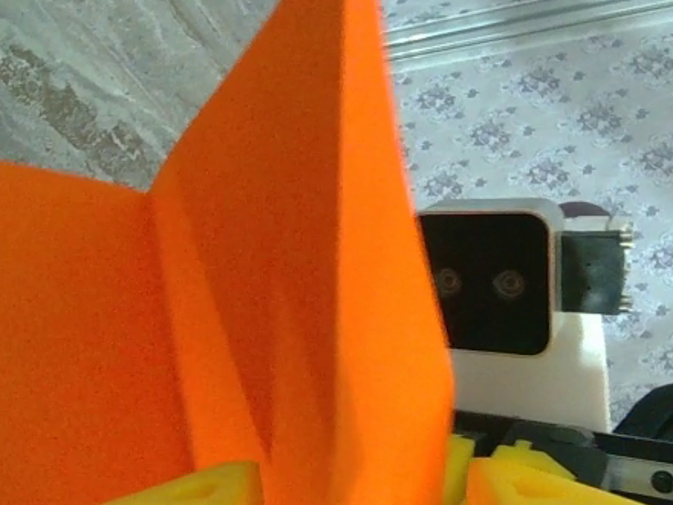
Q: How far back from the lens is the spot at pixel x=461, y=469?
A: 7.9 cm
B: 4.6 cm
C: 23.4 cm
D: 13.6 cm
A: D
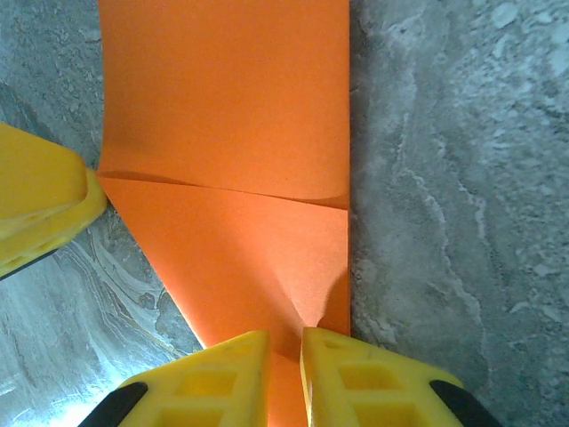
Q: How far back from the lens is the spot at pixel x=355, y=27?
A: 7.8 cm
B: 16.7 cm
C: 76.8 cm
D: 35.8 cm
A: A
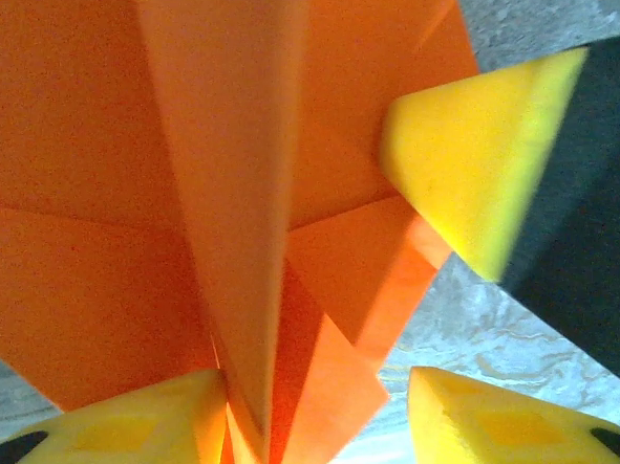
Q: How far back from the lens is the spot at pixel x=379, y=45?
A: 13.9 cm
B: 33.3 cm
C: 21.5 cm
D: 9.0 cm
A: D
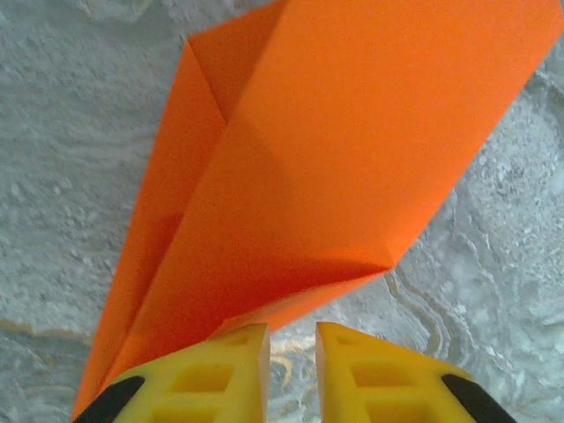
Q: How far back from the lens is the spot at pixel x=538, y=219?
A: 6.5 cm
B: 16.2 cm
C: 10.3 cm
D: 25.6 cm
A: B
